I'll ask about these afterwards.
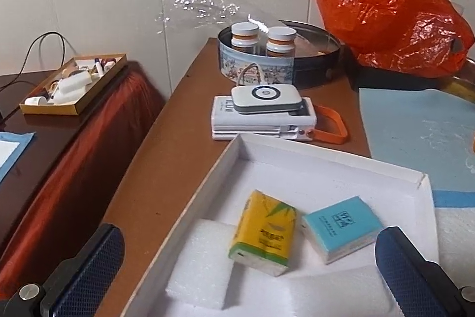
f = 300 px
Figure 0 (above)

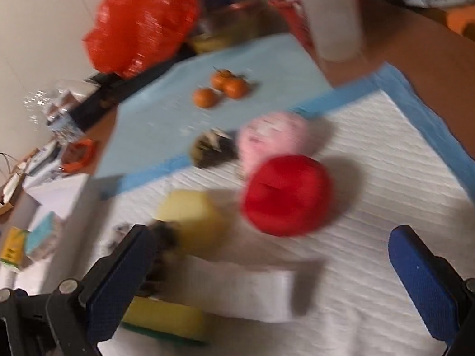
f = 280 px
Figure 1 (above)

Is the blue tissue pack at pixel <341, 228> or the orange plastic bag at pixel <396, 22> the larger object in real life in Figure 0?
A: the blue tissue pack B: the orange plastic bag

B

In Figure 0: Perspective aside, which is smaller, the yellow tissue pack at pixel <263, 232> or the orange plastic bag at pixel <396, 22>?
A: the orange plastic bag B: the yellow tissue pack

B

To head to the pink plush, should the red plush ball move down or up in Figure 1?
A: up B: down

A

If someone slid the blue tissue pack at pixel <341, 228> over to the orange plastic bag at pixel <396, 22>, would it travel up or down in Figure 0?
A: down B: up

B

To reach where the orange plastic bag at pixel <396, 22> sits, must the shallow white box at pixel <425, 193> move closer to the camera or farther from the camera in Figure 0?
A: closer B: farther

B

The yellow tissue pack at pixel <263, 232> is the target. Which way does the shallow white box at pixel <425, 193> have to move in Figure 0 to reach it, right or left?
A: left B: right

A

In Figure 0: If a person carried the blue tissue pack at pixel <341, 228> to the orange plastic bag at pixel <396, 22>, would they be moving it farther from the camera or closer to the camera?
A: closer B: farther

B

